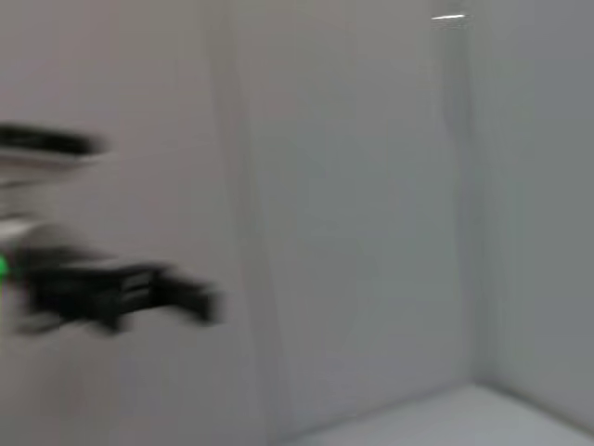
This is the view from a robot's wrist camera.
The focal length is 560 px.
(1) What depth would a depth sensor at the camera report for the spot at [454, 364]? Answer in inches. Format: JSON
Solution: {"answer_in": 40.2}
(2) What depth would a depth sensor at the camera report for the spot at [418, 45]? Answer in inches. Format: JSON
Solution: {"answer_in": 36.4}
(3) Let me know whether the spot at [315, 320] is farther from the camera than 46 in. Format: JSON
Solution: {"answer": false}
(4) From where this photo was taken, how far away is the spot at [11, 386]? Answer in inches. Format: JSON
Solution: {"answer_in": 30.2}
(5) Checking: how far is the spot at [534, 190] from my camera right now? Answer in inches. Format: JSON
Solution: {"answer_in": 33.2}
